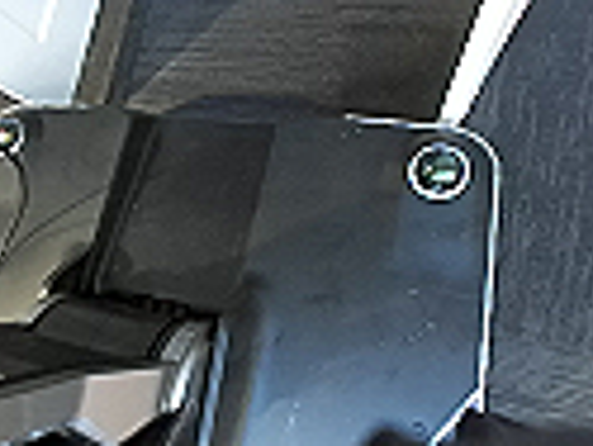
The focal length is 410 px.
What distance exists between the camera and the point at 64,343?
33.2 centimetres

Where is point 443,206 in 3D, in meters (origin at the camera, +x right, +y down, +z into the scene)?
(0.142, -0.016, 0.421)

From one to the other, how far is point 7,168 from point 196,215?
274 mm

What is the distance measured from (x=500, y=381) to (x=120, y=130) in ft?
2.146

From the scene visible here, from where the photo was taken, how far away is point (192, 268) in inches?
18.58

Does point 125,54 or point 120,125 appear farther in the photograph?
point 125,54

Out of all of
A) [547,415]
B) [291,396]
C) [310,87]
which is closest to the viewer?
[291,396]

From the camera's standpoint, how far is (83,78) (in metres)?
0.856

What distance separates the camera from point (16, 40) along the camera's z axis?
659mm

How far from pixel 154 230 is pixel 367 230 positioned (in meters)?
0.255

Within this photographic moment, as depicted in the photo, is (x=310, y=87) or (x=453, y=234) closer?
(x=453, y=234)

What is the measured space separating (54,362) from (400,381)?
0.951 ft

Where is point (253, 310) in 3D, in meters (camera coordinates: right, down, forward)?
(-0.044, 0.090, 0.421)

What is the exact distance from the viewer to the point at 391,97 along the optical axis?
737 millimetres

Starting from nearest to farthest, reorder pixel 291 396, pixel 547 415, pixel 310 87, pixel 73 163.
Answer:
pixel 291 396 < pixel 73 163 < pixel 547 415 < pixel 310 87

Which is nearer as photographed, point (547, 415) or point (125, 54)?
point (547, 415)

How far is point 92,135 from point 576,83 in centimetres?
72.5

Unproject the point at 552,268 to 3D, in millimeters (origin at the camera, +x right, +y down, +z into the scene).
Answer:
(381, 68, 659)

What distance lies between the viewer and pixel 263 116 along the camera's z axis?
77.0 cm

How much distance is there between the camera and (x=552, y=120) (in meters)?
0.687

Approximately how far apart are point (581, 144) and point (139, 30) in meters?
0.830

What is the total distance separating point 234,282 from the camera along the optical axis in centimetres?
46.0

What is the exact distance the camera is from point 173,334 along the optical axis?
353 millimetres
